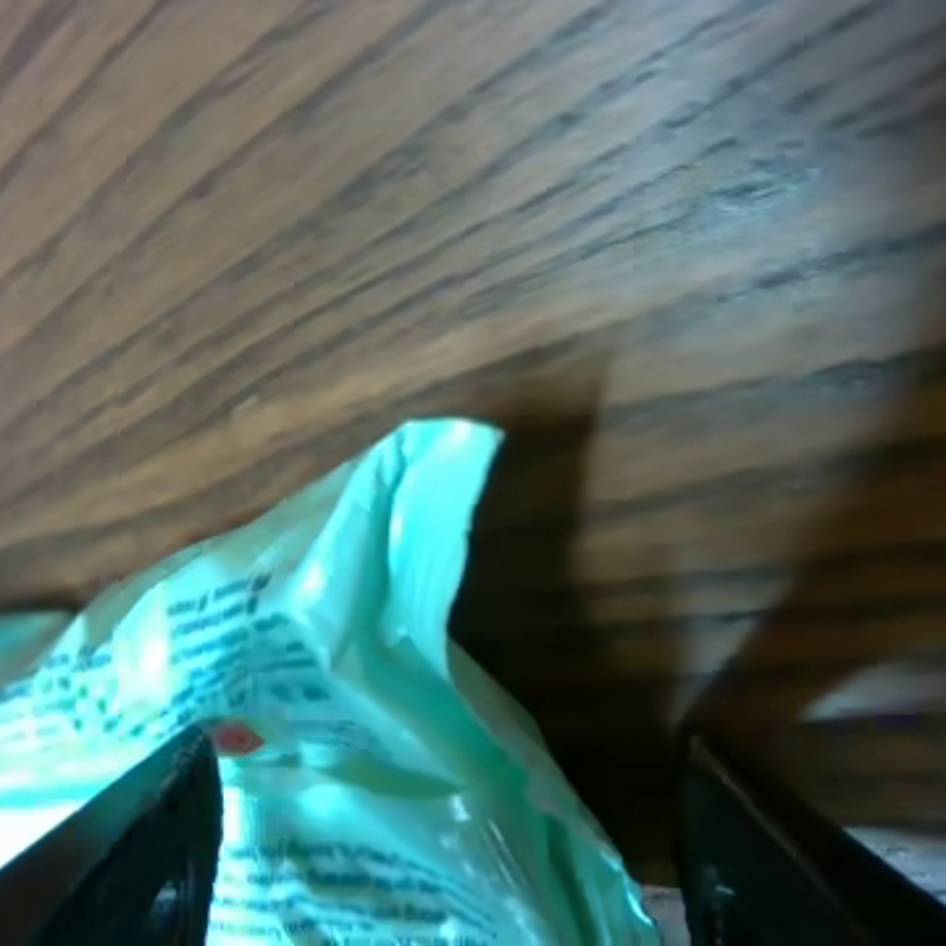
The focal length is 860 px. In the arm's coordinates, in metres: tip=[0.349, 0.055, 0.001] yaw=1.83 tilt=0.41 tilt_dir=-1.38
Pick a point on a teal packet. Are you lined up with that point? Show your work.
Teal packet: pixel (411, 831)
Where the gripper would land: (444, 781)
Gap right in the image ≈ -0.001 m
Gap up in the image ≈ -0.002 m
Image right, in the arm's axes = (cos(yaw), sin(yaw)) = (cos(1.83), sin(1.83)) = (-0.256, 0.967)
Image up, in the arm's axes = (-sin(yaw), cos(yaw)) = (-0.967, -0.256)
Move = gap right * image right + gap up * image up = -0.001 * (-0.256, 0.967) + (-0.002) * (-0.967, -0.256) = (0.002, 0.000) m
New position = tip + move = (0.349, 0.055) + (0.002, 0.000) = (0.351, 0.055) m
Length of the move = sqrt(0.002^2 + 0.000^2) = 0.002 m
Lined up (within 0.02 m)? 0.002 < 0.02, so yes
